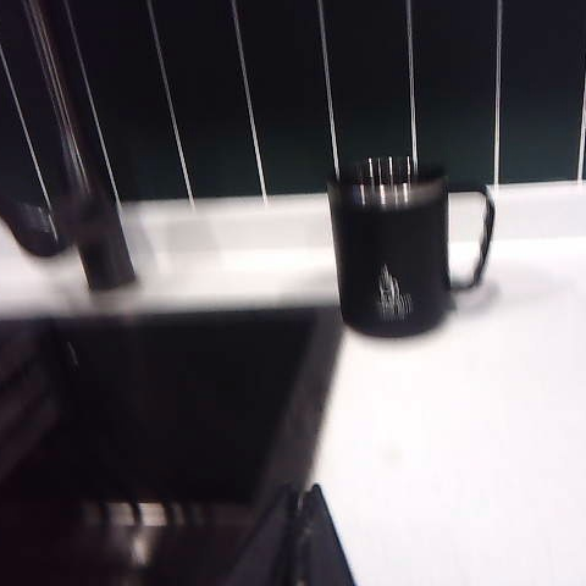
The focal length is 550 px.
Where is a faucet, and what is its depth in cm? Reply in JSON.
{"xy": [82, 219], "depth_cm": 47.2}
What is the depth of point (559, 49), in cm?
48.4
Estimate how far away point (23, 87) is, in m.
0.539
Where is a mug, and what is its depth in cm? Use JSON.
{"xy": [390, 206], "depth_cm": 36.4}
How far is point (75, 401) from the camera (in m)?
0.395
